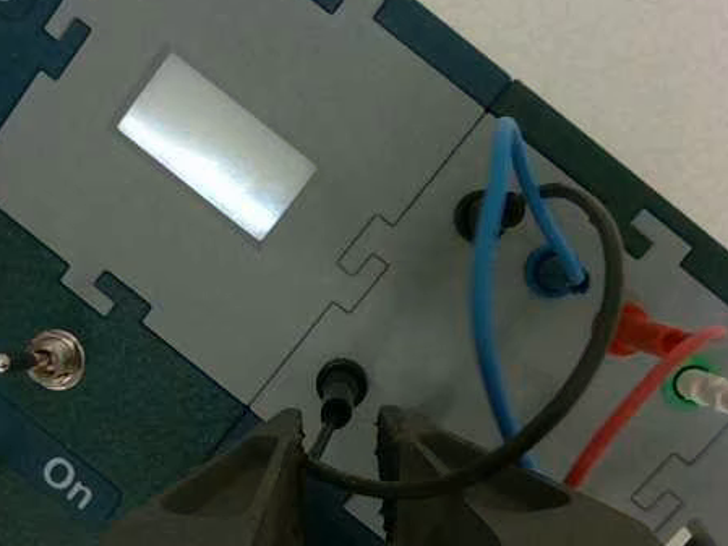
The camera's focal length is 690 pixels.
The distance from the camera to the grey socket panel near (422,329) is 18.3 cm.
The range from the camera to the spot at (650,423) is 18.4 cm.
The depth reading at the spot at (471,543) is 8.7 cm.
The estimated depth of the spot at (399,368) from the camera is 18.3 cm.
